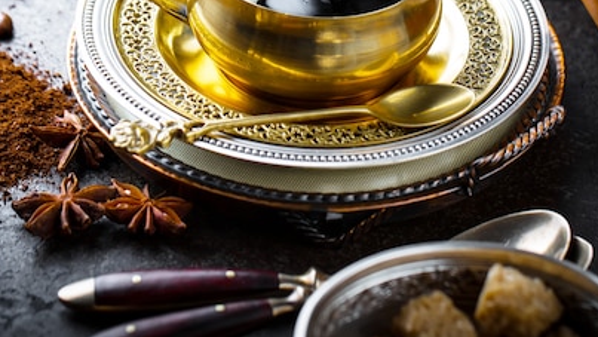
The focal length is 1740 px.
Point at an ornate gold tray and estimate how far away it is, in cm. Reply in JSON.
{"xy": [307, 152], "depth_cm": 56.5}
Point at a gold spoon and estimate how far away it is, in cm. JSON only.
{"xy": [382, 110], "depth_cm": 58.5}
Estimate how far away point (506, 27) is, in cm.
63.0
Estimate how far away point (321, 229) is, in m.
0.57
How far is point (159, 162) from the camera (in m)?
0.57
